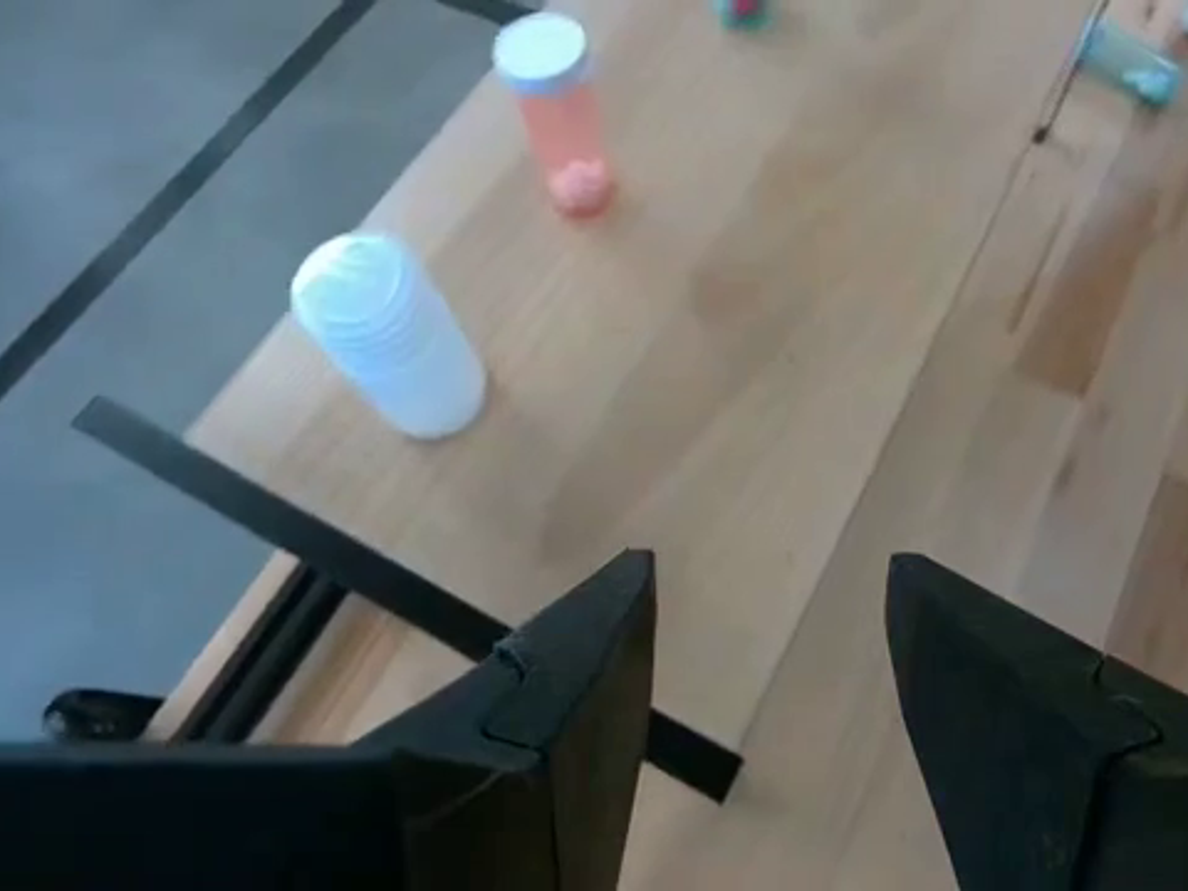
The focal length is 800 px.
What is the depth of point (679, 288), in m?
0.260
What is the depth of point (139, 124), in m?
1.678
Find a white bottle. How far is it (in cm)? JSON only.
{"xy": [370, 308], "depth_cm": 19.8}
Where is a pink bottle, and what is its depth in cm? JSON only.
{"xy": [540, 45], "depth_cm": 22.5}
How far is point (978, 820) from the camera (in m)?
0.080
